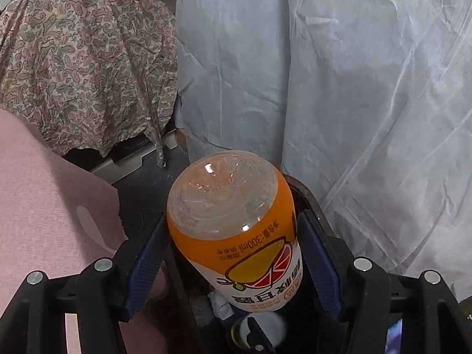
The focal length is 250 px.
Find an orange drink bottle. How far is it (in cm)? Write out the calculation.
Position in the image: (229, 205)
Edges: (173, 242), (295, 224)
Apparent span = √((295 - 173)² + (242 - 224)²) = 123 px
Real span ≈ 5.2 cm
Distance from the camera = focal length · real span / apparent span = 250 · 5.2 / 123 = 10.6 cm
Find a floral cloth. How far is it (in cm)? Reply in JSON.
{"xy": [83, 51], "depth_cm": 51.2}
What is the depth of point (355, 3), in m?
0.213
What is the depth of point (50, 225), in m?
0.136
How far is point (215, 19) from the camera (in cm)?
38.5
